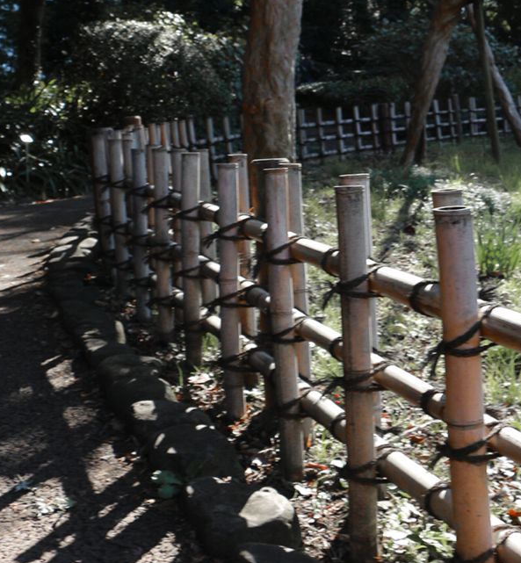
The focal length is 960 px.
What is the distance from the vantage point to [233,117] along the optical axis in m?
14.9

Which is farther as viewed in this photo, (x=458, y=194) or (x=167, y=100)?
(x=167, y=100)

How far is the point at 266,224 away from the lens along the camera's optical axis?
4207mm

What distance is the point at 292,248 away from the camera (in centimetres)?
408

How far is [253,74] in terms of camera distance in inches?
254

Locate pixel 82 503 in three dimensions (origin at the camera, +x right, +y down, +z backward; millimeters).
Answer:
(-740, 924, -4016)

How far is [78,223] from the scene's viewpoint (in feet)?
33.4

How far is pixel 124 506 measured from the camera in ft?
13.1

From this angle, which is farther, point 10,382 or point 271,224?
point 10,382

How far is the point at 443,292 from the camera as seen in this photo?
2775 mm

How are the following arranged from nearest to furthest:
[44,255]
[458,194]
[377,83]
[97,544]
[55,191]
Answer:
[458,194]
[97,544]
[44,255]
[55,191]
[377,83]

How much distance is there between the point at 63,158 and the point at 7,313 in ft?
25.1

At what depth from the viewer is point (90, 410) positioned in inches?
200

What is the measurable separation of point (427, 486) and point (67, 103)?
13020mm

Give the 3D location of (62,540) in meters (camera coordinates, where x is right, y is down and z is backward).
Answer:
(-0.75, 0.99, -3.69)

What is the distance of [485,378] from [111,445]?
217cm

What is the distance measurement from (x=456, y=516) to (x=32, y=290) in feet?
18.0

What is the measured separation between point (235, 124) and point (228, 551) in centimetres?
1184

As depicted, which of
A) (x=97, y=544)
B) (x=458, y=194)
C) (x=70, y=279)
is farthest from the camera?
(x=70, y=279)

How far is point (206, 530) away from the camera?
357 centimetres

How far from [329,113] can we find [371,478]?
60.5ft

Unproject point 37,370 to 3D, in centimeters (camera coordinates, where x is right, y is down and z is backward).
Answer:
(-133, 53, -580)

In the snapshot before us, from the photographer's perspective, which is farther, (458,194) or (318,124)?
(318,124)
